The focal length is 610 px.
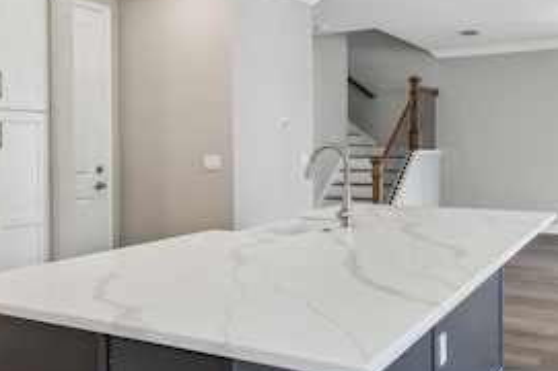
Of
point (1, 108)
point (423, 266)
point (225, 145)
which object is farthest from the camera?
point (225, 145)

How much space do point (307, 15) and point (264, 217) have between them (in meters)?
1.95

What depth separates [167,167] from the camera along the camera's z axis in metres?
4.84

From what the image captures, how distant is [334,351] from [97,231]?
163 inches

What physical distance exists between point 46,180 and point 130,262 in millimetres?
2173

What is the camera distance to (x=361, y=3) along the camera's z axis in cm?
589

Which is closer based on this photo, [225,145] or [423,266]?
[423,266]

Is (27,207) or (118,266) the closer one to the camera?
(118,266)

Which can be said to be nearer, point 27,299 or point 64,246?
point 27,299

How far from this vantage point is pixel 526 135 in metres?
8.29

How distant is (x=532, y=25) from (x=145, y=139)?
4.83 metres

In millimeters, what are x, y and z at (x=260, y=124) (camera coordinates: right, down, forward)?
(-139, -493, 4821)

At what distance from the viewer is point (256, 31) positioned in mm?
4756

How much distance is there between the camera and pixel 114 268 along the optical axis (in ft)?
6.18

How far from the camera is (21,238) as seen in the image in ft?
12.3

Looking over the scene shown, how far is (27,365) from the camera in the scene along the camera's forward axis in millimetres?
1583

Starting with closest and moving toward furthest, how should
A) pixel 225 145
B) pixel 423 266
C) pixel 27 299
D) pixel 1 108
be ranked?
pixel 27 299 → pixel 423 266 → pixel 1 108 → pixel 225 145

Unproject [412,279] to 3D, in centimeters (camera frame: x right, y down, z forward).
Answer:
(37, 25, 169)

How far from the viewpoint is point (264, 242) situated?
2354 mm

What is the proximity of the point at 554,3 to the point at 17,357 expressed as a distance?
19.5 ft

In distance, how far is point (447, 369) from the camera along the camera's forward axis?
96.8 inches

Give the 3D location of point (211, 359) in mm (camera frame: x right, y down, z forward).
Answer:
(-134, 345, 1258)

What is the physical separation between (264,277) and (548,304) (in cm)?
367
